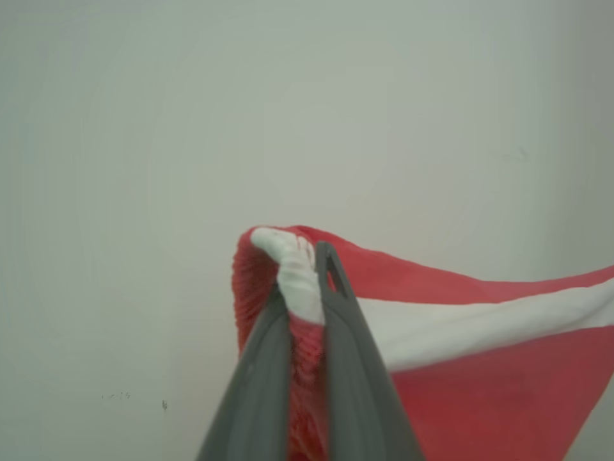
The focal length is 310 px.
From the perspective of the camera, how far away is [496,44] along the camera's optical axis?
0.434 meters

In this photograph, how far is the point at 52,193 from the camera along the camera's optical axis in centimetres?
23.0

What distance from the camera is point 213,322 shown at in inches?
11.22

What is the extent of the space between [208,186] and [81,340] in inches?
6.38

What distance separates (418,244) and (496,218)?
18.3cm

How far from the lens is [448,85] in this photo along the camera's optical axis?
1.281 feet

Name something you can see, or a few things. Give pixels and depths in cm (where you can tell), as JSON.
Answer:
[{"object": "garment", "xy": [491, 391]}, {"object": "pale wall", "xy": [87, 159], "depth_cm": 23.9}]

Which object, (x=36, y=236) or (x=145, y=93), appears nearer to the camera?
(x=36, y=236)

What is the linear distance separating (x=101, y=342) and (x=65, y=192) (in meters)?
0.123

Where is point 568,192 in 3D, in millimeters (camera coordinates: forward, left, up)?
(536, -464, 68)

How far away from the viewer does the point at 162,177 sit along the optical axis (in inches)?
10.35

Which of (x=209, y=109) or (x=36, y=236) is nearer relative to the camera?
(x=36, y=236)

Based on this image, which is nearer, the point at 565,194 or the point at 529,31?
the point at 529,31

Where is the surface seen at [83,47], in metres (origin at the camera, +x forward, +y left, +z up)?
(0.235, 0.171, 0.140)

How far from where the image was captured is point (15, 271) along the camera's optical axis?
221 millimetres

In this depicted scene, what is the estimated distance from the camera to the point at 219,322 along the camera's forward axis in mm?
287

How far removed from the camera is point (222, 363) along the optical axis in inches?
11.38

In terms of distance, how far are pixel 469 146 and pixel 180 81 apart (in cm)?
37.0
